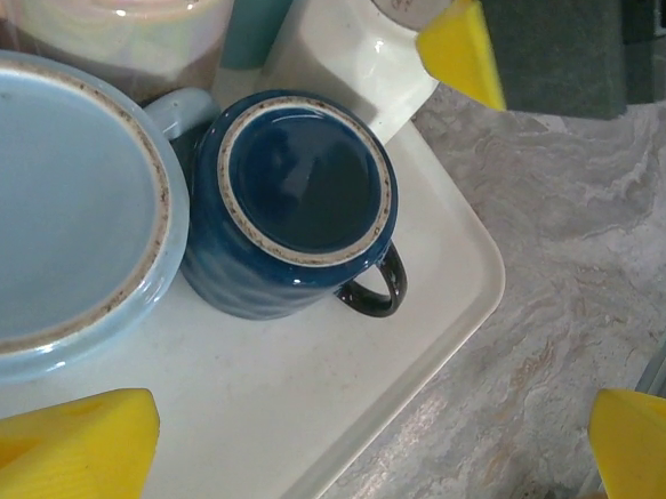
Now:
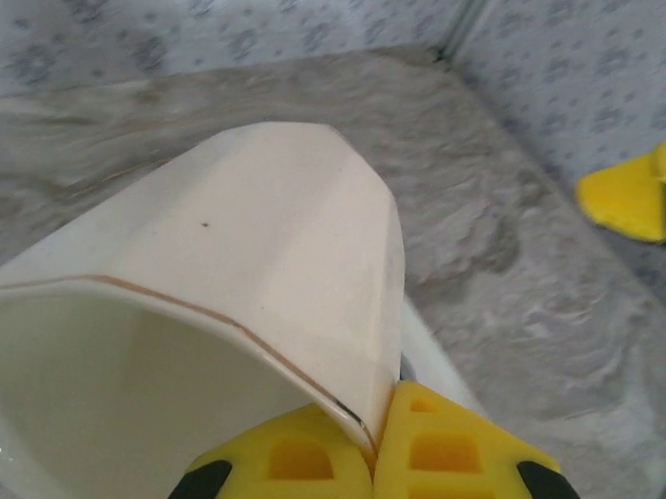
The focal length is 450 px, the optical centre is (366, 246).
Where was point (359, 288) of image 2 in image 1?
moved
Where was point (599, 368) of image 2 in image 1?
[624, 173]
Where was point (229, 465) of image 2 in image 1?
on the gripper
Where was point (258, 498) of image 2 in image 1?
on the gripper
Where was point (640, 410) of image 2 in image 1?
out of view
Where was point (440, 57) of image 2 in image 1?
out of view
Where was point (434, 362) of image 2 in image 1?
[415, 161]
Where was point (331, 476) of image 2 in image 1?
on the gripper
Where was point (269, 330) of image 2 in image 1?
moved
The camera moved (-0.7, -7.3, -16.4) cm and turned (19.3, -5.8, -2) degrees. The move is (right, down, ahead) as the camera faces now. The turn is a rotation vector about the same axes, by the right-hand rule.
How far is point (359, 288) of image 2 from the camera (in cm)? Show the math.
Same point in image 1: it moved, so can't triangulate
Depth by eye ~ 8.5 cm
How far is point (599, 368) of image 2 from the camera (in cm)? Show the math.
Same point in image 1: (624, 173)
Lens distortion: small
Corrected for the turn = (624, 173) rotated by (-19.3, 5.8, 2) degrees = (690, 337)
Shift in x = 690 - 599 = 91 px
Pixels from centre = 690 - 366 = 324 px
Depth = (focal length * move right - pixels from centre * move ahead) / shift = (450 * (-0.7) - 324 * (-16.4)) / 91 = (-315 - (-5313.6)) / 91 = 4998.6 / 91 = 54.9 cm
